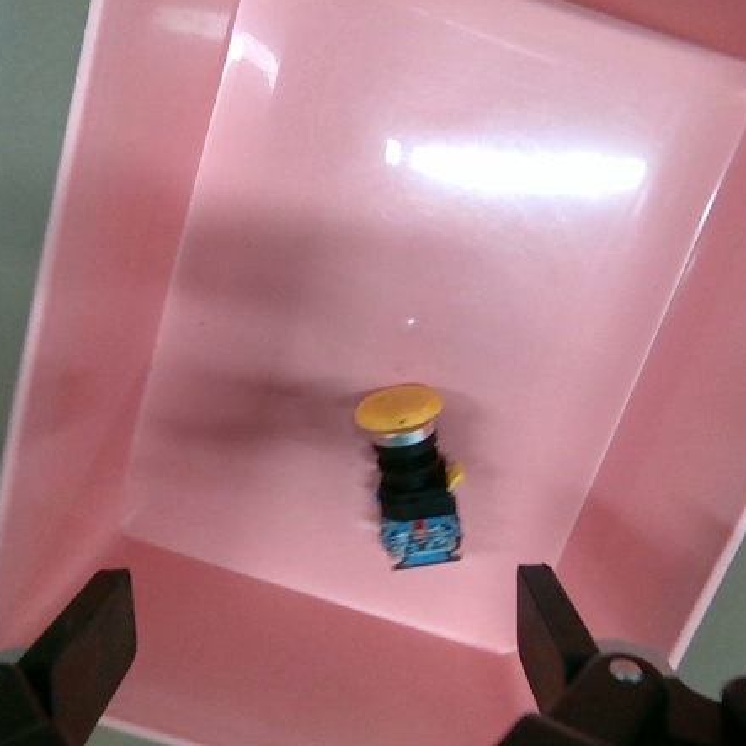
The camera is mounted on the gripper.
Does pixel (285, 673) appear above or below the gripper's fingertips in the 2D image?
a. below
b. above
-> a. below
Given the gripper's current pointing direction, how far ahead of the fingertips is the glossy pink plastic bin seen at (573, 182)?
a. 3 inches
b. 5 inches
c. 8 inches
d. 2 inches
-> b. 5 inches
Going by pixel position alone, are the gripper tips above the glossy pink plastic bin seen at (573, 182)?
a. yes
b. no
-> b. no
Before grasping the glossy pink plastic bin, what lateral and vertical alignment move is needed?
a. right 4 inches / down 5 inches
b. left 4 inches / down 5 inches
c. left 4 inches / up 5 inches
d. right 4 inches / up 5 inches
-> d. right 4 inches / up 5 inches
